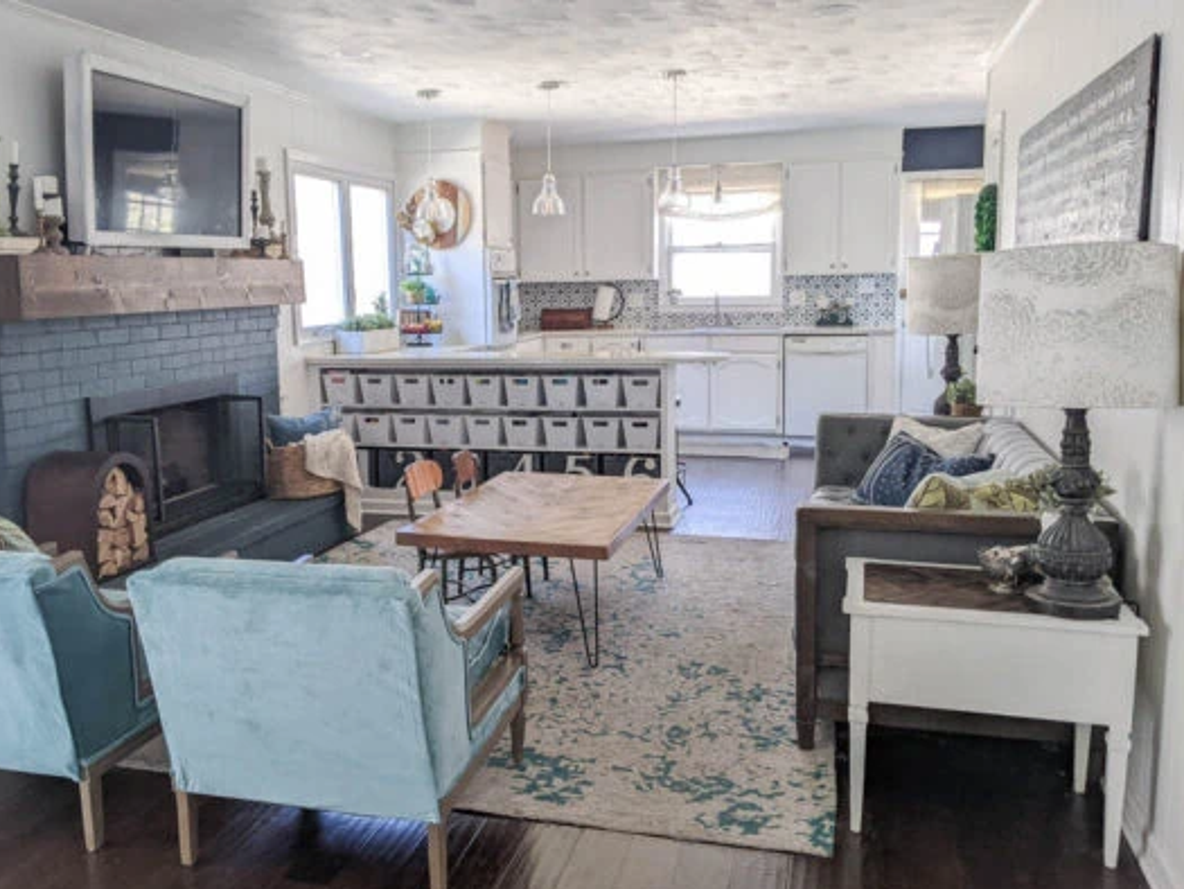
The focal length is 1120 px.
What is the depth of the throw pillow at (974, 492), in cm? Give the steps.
Edges: (910, 495), (1041, 495)
True span ≈ 37.9 cm
Span in pixels = 1041 − 910 = 131 px
Distance = focal length × true span / span in pixels = 1120 × 37.9 / 131 = 324.0 cm
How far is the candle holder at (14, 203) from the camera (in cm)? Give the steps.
Edges: (12, 162), (16, 234)
True span ≈ 28.0 cm
Span in pixels = √((16 − 12)² + (234 − 162)²) = 72 px
Distance = focal length × true span / span in pixels = 1120 × 28.0 / 72 = 435.6 cm
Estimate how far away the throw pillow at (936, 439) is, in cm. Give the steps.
Edges: (889, 433), (981, 441)
True span ≈ 36.8 cm
Span in pixels = √((981 − 889)² + (441 − 433)²) = 92 px
Distance = focal length × true span / span in pixels = 1120 × 36.8 / 92 = 448.0 cm
